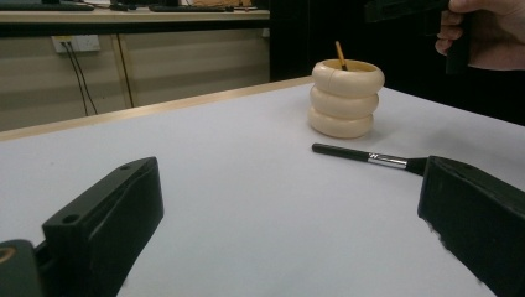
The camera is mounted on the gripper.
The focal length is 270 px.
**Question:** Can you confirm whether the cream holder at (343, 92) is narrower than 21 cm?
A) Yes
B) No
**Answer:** A) Yes

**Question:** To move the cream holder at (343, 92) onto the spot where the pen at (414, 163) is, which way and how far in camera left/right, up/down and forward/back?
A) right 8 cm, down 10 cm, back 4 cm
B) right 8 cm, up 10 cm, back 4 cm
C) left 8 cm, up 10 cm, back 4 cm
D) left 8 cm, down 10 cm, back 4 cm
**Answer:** A) right 8 cm, down 10 cm, back 4 cm

